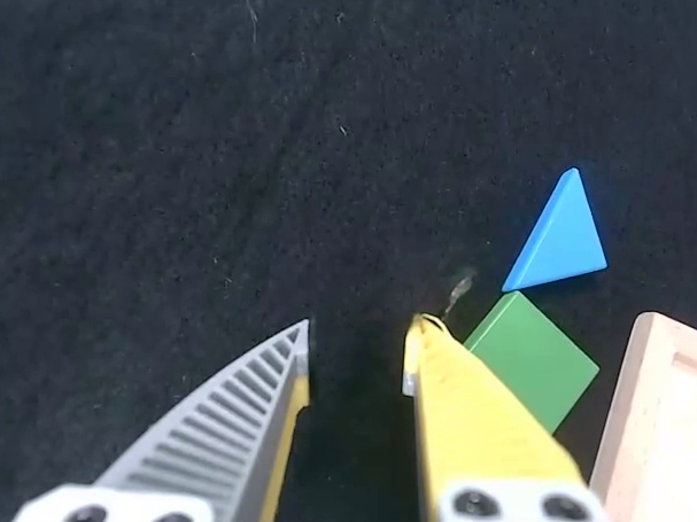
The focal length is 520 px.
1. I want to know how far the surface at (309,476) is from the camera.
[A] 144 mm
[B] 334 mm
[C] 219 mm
A
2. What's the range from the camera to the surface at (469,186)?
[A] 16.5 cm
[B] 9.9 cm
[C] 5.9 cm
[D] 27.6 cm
A
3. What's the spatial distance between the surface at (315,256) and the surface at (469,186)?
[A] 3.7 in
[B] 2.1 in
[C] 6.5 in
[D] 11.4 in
B
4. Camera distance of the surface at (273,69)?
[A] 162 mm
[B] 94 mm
A
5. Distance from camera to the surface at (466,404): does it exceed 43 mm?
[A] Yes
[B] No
A
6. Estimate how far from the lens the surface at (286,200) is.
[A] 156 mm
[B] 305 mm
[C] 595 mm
A
